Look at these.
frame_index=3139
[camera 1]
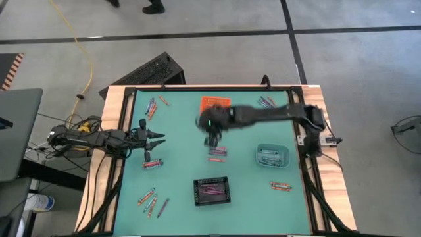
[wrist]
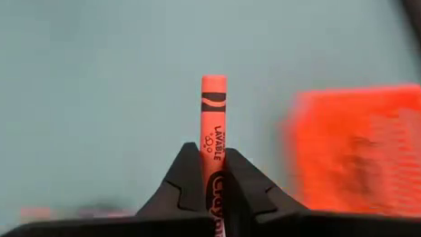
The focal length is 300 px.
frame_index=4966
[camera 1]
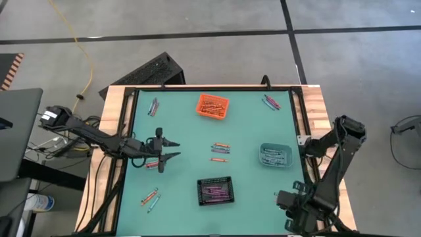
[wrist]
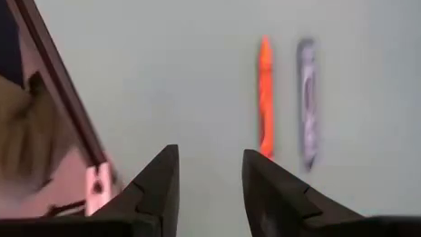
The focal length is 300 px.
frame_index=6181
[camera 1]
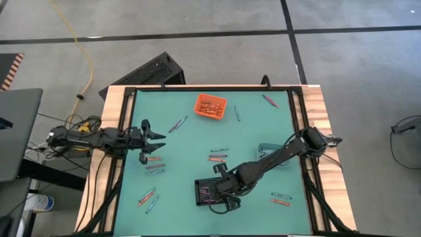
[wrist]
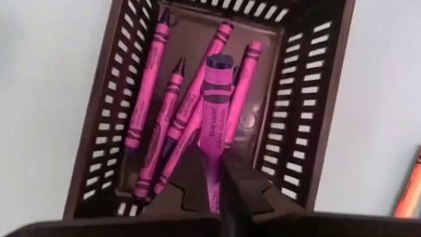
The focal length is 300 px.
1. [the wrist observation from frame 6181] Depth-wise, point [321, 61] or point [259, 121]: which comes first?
point [321, 61]
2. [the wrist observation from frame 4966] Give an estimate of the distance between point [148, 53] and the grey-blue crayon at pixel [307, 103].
4.5 in
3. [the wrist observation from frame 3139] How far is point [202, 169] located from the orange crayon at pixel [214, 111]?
0.7 in
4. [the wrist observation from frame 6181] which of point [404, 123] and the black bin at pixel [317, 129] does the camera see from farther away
point [404, 123]
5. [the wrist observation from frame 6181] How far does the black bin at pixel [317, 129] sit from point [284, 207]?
3.6 in
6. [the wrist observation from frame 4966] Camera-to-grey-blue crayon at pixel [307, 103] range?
8.1 in
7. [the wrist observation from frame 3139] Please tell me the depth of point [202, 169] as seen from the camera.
3.6 in
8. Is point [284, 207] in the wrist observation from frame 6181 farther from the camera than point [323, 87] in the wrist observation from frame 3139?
no
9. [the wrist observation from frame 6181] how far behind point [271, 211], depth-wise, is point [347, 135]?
5.4 in
